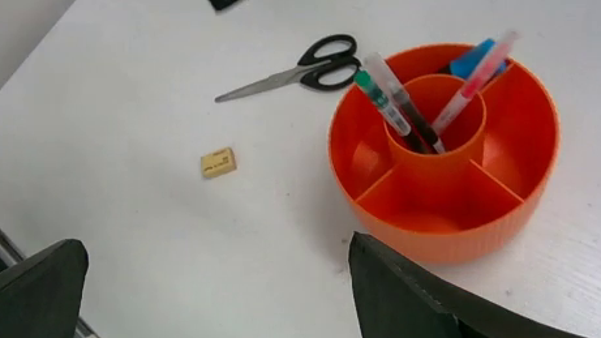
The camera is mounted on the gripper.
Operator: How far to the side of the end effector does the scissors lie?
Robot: right 88 millimetres
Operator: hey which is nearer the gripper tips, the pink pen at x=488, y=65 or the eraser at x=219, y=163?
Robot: the pink pen
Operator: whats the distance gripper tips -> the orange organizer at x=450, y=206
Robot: ~283 millimetres
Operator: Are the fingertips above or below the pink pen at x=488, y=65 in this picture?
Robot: below
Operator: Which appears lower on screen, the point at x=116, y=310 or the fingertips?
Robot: the point at x=116, y=310
